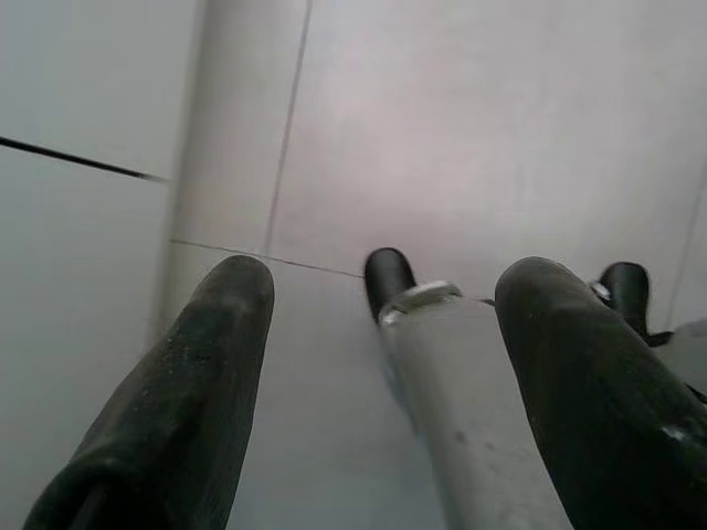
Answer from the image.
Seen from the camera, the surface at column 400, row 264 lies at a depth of 61.7 cm.
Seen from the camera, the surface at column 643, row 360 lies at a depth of 6.4 cm.
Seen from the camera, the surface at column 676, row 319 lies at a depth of 61.7 cm.
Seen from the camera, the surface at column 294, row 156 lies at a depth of 61.5 cm.
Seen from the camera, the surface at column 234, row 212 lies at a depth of 62.3 cm.
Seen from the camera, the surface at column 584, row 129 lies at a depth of 60.1 cm.
